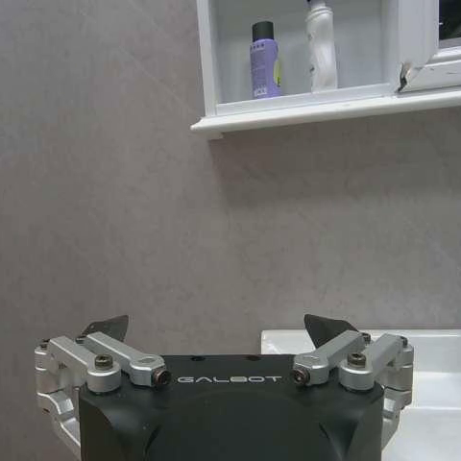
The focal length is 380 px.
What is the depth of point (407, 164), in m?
0.62
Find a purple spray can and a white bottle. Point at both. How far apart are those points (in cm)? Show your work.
Purple spray can: at (263, 50), depth ≈ 58.1 cm
White bottle: at (321, 34), depth ≈ 55.2 cm
Offset in the image plane ≈ 8.1 cm
Depth offset = 58.1 - 55.2 = 2.9 cm
Straight-line distance = √(offset in the image plane² + depth offset²) = √(8.1² + 2.9²) = 8.6 cm
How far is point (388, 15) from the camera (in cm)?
55.1
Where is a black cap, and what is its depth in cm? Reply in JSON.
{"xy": [263, 29], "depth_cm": 58.2}
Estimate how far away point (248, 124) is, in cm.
55.9
